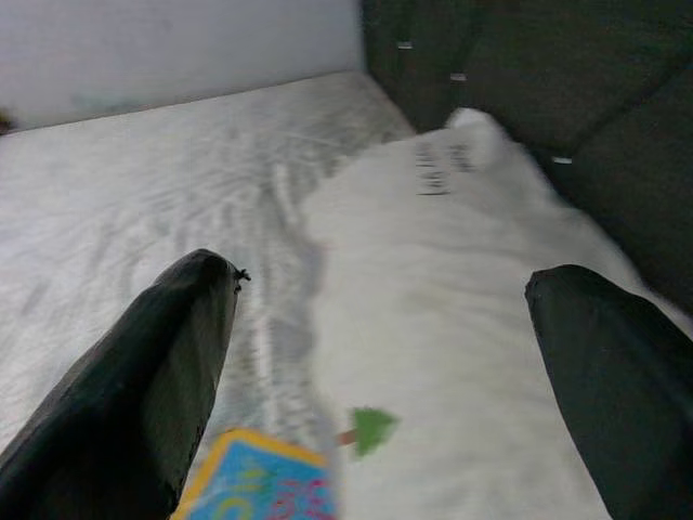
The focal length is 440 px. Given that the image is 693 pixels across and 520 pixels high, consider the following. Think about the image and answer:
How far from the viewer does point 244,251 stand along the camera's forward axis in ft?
2.38

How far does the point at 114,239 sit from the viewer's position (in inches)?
31.35

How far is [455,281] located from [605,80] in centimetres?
22.7

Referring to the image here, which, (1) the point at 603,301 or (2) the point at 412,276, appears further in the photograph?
(2) the point at 412,276

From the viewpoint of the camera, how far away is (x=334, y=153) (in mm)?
937

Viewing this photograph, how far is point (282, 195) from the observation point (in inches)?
33.10

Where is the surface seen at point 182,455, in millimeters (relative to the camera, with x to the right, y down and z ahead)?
(-27, 33, 73)

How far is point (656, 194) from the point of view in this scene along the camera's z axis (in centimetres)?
36.8

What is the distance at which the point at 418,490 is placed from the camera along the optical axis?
0.30m

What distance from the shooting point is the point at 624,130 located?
1.268 feet

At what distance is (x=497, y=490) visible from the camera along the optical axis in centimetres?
27.5

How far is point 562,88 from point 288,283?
427 millimetres

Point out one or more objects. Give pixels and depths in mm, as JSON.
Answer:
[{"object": "pillow", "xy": [455, 282], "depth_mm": 375}]

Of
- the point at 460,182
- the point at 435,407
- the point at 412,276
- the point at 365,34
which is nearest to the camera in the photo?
the point at 435,407

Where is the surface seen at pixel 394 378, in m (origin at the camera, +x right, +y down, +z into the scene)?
(0.037, 0.095, 0.346)

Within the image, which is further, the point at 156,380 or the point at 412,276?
the point at 412,276

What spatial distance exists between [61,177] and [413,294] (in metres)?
0.98

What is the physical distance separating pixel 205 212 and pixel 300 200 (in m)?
0.18
